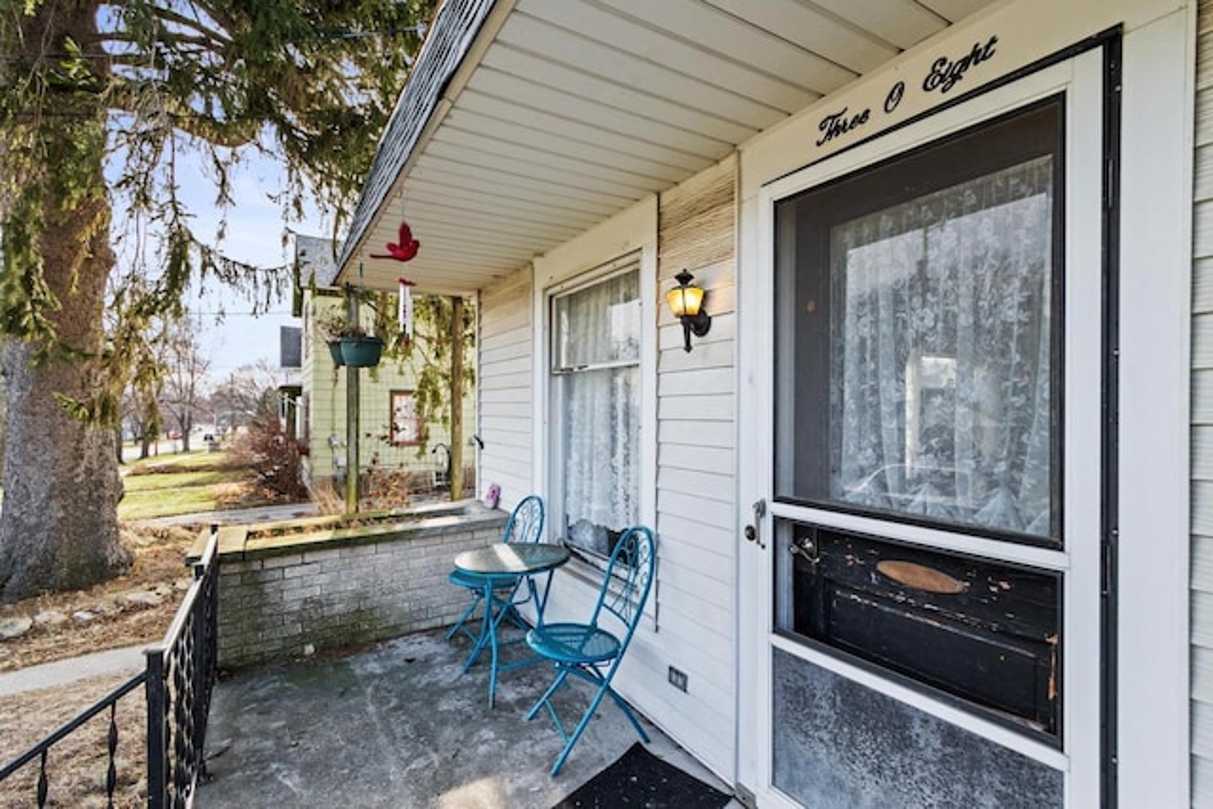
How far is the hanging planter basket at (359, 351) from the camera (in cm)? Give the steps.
Endpoints: (340, 346), (383, 346)
True size ≈ 31.5 cm
Size in the image = 383 - 340 = 43 px
Focal length ≈ 590 px
Depth = focal length · true size / size in the image = 590 · 31.5 / 43 = 432.2 cm
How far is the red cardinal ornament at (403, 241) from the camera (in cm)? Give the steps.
Endpoints: (407, 222), (372, 258)
True size ≈ 24.4 cm
Size in the image = √((407 - 372)² + (258 - 222)²) = 50 px
Depth = focal length · true size / size in the image = 590 · 24.4 / 50 = 287.9 cm
